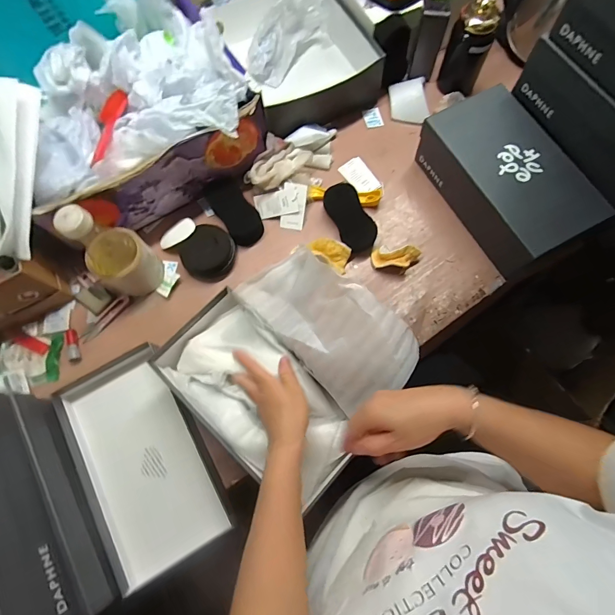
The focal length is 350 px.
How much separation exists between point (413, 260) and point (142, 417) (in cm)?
51.3

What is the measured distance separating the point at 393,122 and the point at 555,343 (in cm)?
91.2

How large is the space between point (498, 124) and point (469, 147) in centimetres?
6.9

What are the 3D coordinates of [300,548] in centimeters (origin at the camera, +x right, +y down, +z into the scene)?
(-0.7, 25.7, 37.4)

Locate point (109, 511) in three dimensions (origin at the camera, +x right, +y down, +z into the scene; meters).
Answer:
(-0.286, 0.298, 0.521)

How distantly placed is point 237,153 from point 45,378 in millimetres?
494

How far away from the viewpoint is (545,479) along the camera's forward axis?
0.353 meters

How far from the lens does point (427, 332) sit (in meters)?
0.579

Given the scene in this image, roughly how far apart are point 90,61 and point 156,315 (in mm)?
432

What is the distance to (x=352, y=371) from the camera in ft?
1.479

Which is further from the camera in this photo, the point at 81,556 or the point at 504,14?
the point at 504,14

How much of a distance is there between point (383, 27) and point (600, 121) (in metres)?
0.395

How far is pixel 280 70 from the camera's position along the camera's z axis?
741mm

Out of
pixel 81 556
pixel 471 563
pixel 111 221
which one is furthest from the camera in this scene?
pixel 111 221

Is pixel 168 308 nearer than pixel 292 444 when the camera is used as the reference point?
No

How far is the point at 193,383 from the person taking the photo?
1.673ft

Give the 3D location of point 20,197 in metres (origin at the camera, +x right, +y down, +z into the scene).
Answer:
(-0.392, -0.151, 0.503)

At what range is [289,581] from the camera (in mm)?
349

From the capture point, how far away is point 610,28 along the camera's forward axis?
17.25 inches

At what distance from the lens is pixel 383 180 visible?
0.686 metres

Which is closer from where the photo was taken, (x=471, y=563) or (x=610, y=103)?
(x=471, y=563)

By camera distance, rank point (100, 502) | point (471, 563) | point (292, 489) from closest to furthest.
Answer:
point (471, 563), point (292, 489), point (100, 502)

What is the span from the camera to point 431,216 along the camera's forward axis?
25.96 inches
